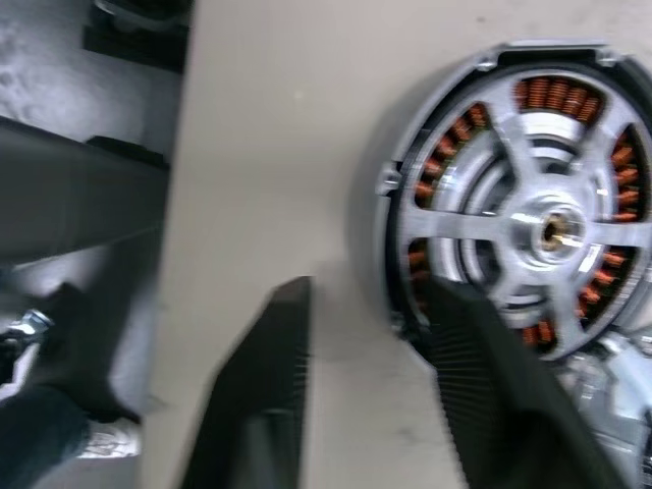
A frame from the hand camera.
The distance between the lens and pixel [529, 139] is 4 inches.
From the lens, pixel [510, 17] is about 4 inches away.
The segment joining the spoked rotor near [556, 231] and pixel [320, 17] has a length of 3 inches.
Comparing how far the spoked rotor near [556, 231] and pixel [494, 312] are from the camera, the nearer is pixel [494, 312].
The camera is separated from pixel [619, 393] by 4 inches.
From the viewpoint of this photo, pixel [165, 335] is 4 inches away.
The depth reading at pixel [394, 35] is 4 inches.
